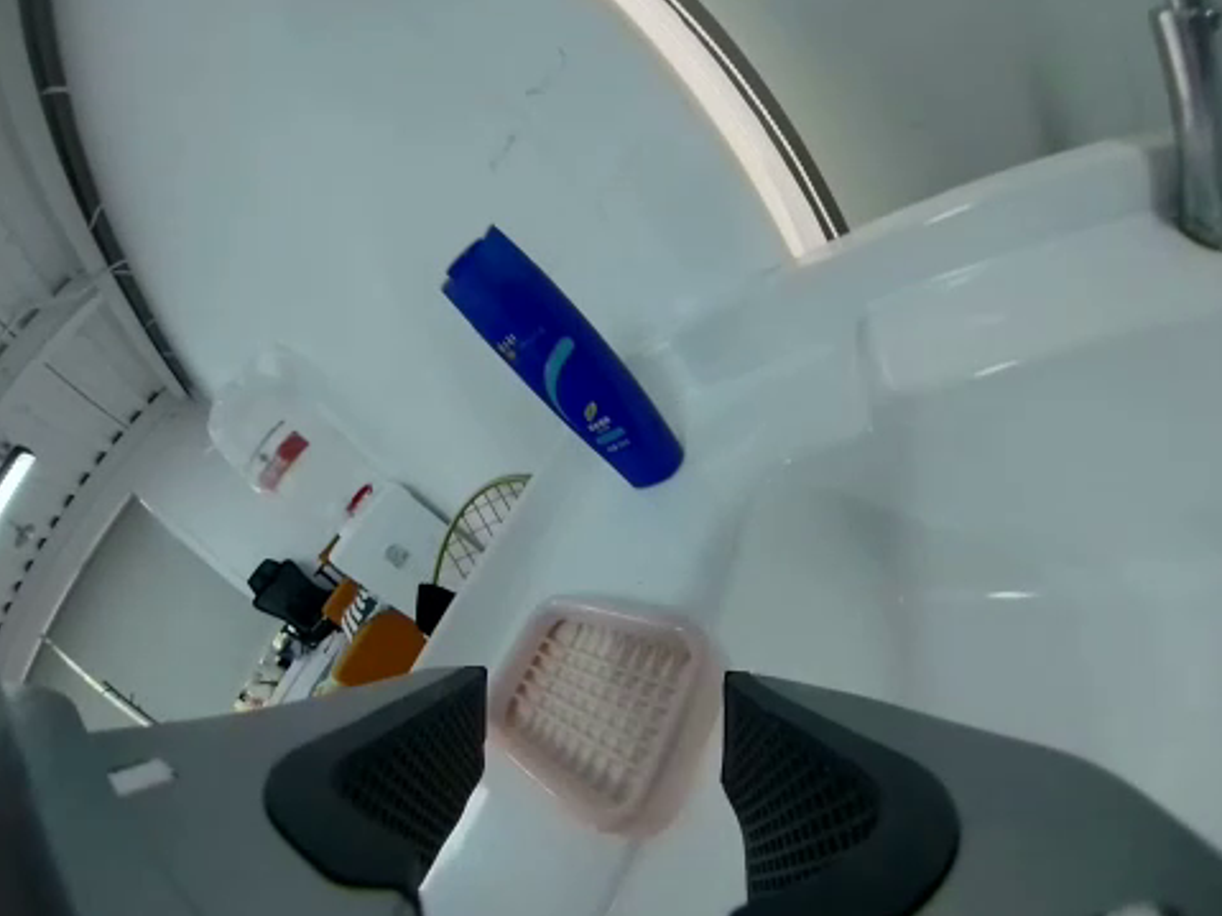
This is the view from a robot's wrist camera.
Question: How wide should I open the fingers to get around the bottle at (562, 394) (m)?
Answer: Looks like 0.048 m.

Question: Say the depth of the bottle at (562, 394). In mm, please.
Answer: I'd say 218 mm.

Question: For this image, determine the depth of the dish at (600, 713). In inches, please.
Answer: Depth: 6.2 in.

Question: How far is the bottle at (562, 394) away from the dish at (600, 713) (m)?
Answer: Just about 0.168 m.

